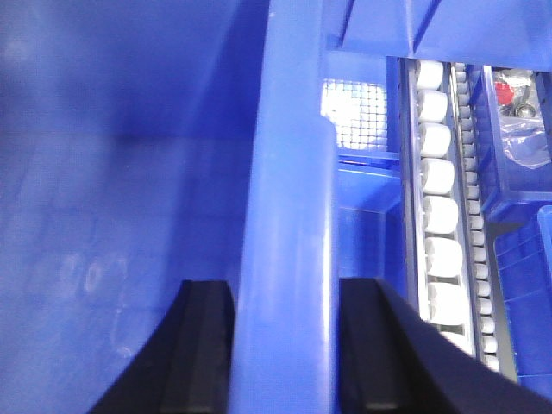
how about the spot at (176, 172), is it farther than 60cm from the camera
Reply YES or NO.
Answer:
NO
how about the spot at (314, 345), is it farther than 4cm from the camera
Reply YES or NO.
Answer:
YES
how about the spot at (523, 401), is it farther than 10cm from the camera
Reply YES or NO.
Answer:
NO
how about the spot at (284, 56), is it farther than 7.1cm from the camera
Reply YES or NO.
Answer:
YES
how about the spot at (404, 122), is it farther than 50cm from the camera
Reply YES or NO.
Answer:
NO
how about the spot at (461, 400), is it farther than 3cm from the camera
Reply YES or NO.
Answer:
YES
